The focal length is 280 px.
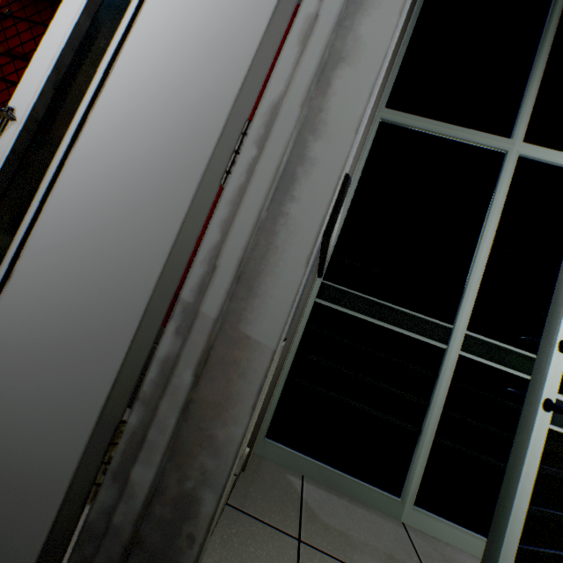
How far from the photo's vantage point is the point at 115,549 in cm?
54

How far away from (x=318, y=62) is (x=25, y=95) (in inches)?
40.6

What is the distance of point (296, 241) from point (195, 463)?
0.51 m

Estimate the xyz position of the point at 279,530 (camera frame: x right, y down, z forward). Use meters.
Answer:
(-0.01, 0.88, 0.99)

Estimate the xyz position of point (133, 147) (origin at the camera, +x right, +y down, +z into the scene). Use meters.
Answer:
(-0.37, -0.33, 0.70)

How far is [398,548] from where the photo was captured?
1136 mm

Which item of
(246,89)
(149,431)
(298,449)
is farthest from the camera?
(298,449)

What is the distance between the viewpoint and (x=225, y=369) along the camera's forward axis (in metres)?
0.60

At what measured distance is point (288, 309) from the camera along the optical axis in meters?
0.60

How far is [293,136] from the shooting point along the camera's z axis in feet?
2.10

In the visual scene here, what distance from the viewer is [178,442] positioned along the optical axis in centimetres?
58

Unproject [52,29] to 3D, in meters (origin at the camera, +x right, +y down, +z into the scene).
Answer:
(-0.83, -0.92, 1.02)

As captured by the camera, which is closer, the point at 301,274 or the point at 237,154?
the point at 301,274

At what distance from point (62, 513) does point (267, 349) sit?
0.49m

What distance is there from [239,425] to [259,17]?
3.00 feet

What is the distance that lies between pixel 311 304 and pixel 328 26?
1.13 metres

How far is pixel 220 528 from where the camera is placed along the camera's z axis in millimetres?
908

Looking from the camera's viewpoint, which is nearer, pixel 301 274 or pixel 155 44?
pixel 301 274

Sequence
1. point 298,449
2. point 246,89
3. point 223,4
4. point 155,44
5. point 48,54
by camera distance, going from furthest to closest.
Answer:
point 298,449
point 48,54
point 155,44
point 223,4
point 246,89

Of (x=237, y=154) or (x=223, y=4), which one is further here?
(x=223, y=4)

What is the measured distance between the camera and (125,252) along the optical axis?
625mm

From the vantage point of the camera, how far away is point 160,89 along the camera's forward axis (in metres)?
0.72

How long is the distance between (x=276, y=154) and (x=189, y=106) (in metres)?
0.25
